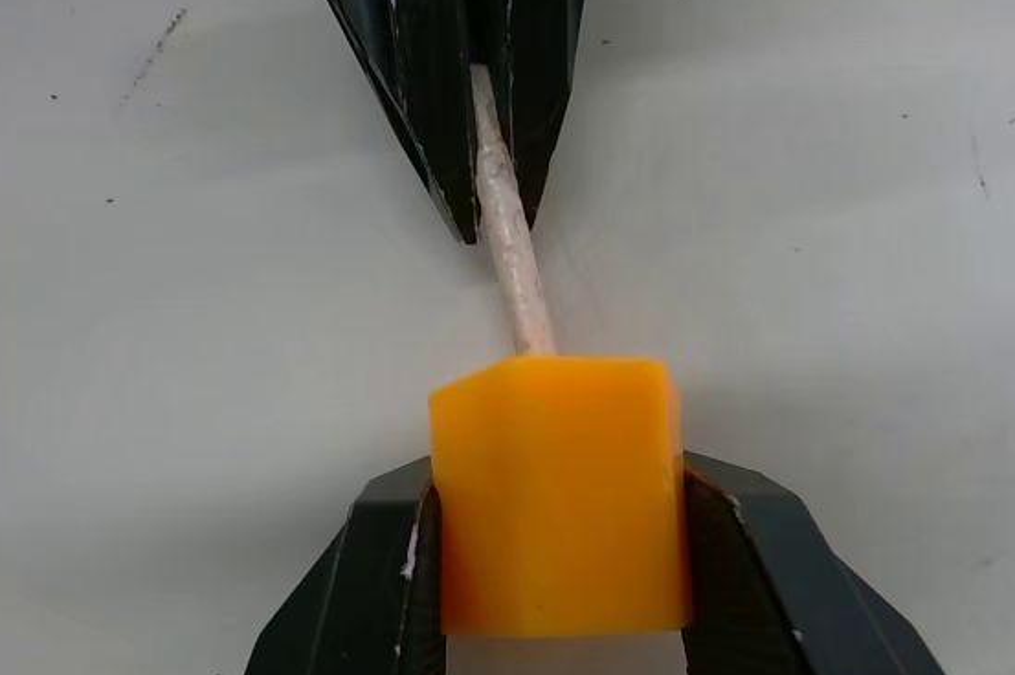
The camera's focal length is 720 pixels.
### Teleop here, how wide is the yellow block so I can set the jaws?
A. 0.027 metres B. 0.054 metres
A. 0.027 metres

